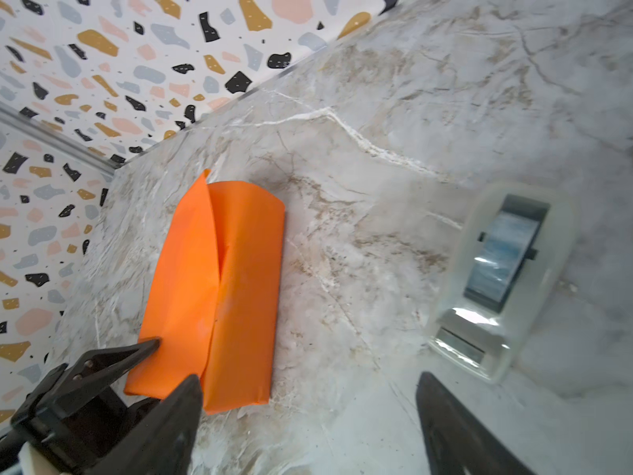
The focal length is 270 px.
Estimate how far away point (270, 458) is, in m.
0.245
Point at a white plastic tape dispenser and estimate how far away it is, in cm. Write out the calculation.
Location: (522, 223)
Edges: (455, 362), (542, 187)
Span in the image = sqrt((542 - 455)^2 + (362 - 187)^2) = 195 px
Physical span: about 11.0 cm
Depth = focal length * physical span / span in the image = 270 * 11.0 / 195 = 15.2 cm
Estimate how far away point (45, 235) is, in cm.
66.6
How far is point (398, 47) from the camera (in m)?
0.327
